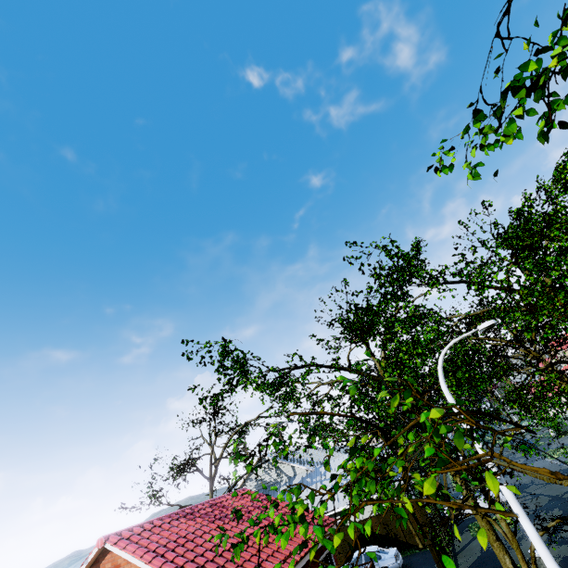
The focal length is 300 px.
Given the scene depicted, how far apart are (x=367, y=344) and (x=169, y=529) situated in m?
13.6

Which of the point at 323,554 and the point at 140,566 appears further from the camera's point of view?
the point at 323,554

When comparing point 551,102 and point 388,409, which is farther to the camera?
point 388,409

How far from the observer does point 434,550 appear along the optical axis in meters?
12.5

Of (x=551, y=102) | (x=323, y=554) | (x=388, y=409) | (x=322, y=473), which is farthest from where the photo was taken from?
(x=322, y=473)

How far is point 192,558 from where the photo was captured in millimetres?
11062

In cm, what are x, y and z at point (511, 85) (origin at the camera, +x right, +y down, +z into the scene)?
(185, -161, 238)

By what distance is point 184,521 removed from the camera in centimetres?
1391

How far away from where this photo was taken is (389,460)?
2.89 meters

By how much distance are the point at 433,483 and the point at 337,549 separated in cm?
2741

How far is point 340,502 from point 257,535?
2733 cm

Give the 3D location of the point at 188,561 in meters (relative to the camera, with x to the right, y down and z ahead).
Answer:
(-3.42, 10.05, 10.77)

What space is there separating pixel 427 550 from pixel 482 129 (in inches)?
1032

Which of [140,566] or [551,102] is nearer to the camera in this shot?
[551,102]

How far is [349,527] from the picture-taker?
9.79ft

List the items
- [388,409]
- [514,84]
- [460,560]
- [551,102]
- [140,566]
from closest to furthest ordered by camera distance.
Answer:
[514,84], [551,102], [388,409], [140,566], [460,560]

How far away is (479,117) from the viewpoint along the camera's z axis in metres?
2.67

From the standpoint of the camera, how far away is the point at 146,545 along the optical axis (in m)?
11.4

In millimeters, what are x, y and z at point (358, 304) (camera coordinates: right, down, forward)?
(4123, 1144, 16324)

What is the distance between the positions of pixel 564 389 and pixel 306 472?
77.3 feet

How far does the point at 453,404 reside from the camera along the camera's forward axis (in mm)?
2517

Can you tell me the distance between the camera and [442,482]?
38982mm

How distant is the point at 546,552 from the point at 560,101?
33.0 ft
